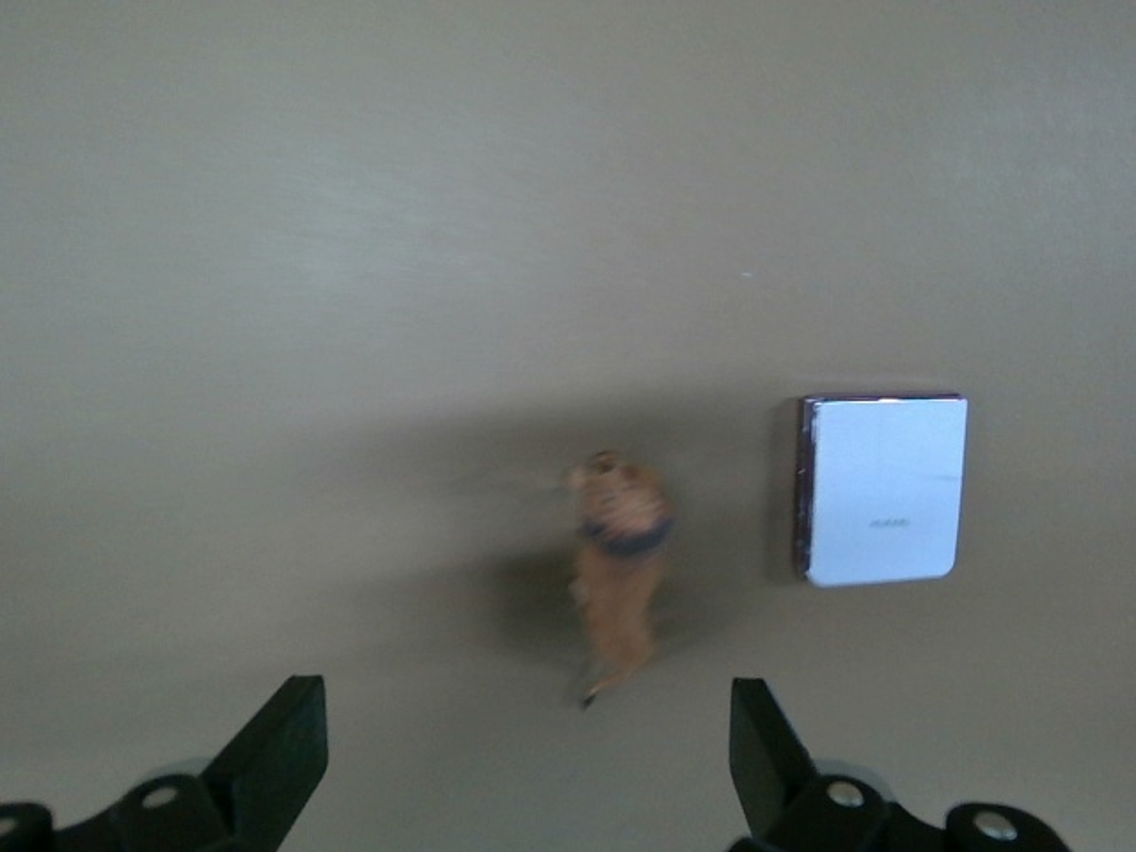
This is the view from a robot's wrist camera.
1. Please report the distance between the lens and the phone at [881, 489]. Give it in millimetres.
It's 314 millimetres away.
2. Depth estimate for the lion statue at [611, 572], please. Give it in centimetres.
It's roughly 28.8 centimetres from the lens.
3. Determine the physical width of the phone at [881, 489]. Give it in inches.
Roughly 3.1 inches.
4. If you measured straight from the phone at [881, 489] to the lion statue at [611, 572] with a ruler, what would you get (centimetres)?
Approximately 13.2 centimetres.
